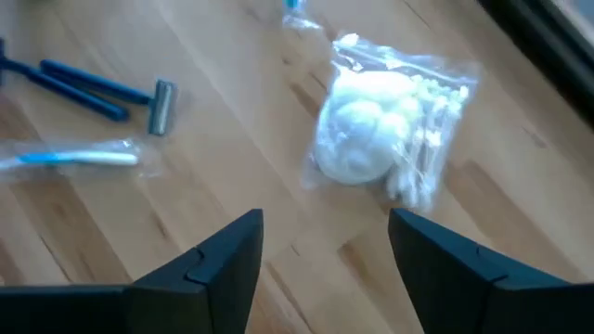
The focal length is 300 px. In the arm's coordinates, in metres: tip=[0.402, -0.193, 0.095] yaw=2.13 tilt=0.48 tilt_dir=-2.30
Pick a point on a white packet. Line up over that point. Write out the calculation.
White packet: pixel (385, 139)
Going straight down, the gripper lands at: (339, 207)
Gap right in the image ≈ 0.029 m
Gap up in the image ≈ 0.042 m
Image right, in the arm's axes = (cos(yaw), sin(yaw)) = (cos(2.13), sin(2.13)) = (-0.531, 0.848)
Image up, in the arm's axes = (-sin(yaw), cos(yaw)) = (-0.848, -0.531)
Move = gap right · image right + gap up · image up = 0.029 · (-0.531, 0.848) + 0.042 · (-0.848, -0.531) = (-0.051, 0.002) m
Goal = tip + move = (0.402, -0.193) + (-0.051, 0.002) = (0.351, -0.191) m
Length of the move = √((-0.051)² + 0.002²) = 0.051 m
Lined up to begin with (within 0.02 m)? 0.051 ≥ 0.02, so no
